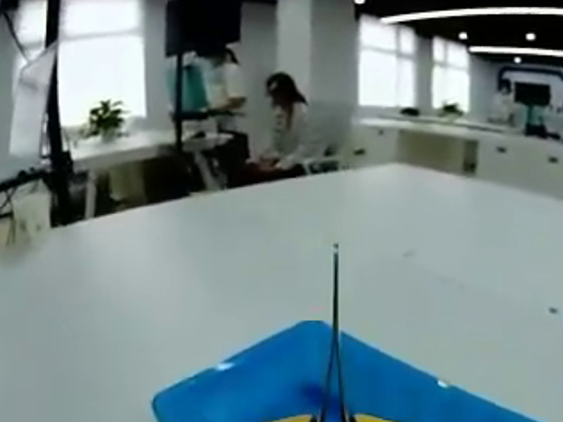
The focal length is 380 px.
[request] What's nearer the camera in this picture, the spot at pixel (407,255) or the spot at pixel (113,187)?
[reply] spot at pixel (407,255)
[request] What's nearer the camera in this picture, the spot at pixel (22,207) or the spot at pixel (549,413)?
[reply] spot at pixel (549,413)
[request] What's nearer the camera in this picture, the spot at pixel (456,113) or the spot at pixel (405,342)?
[reply] spot at pixel (405,342)
